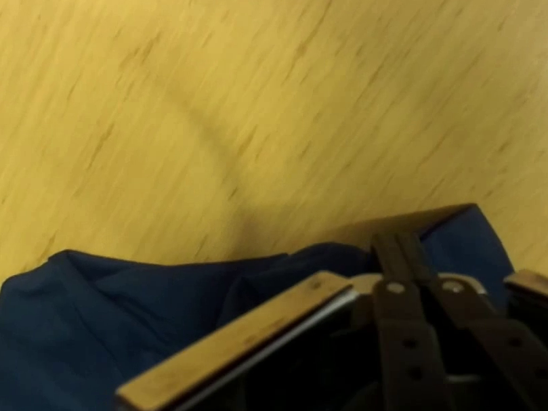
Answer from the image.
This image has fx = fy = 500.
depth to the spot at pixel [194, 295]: 9.4in.
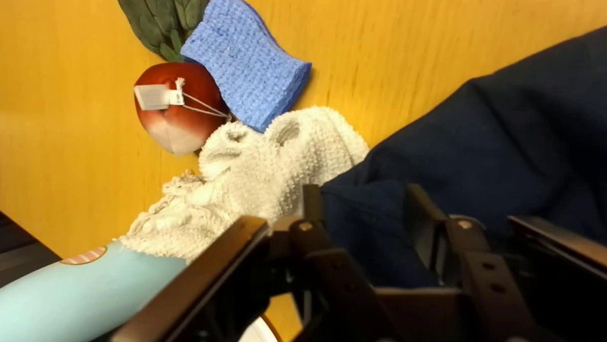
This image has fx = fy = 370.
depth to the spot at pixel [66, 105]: 20.5in.
